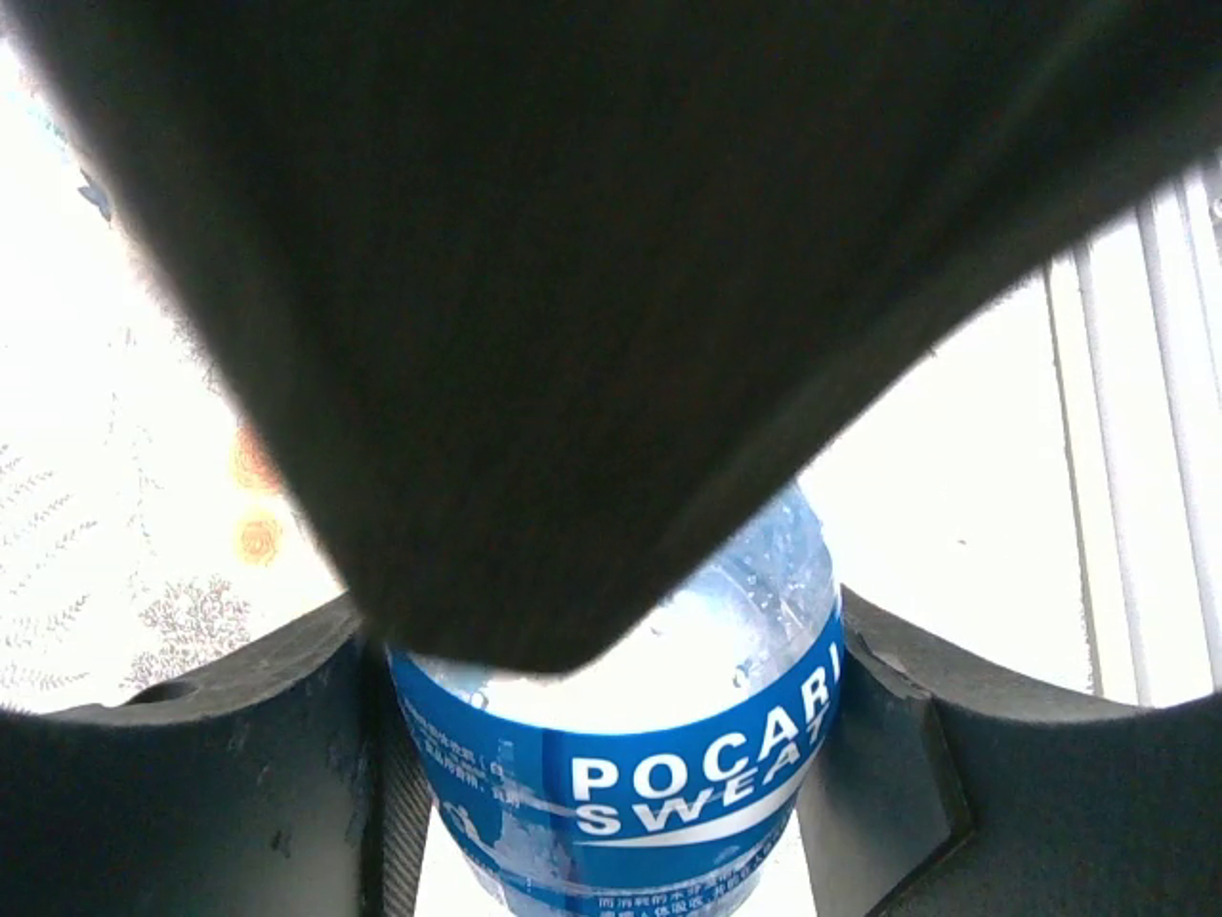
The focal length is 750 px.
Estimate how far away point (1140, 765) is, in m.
0.045
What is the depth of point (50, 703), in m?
0.355
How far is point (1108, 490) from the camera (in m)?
0.318
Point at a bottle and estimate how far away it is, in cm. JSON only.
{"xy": [625, 784], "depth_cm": 8.0}
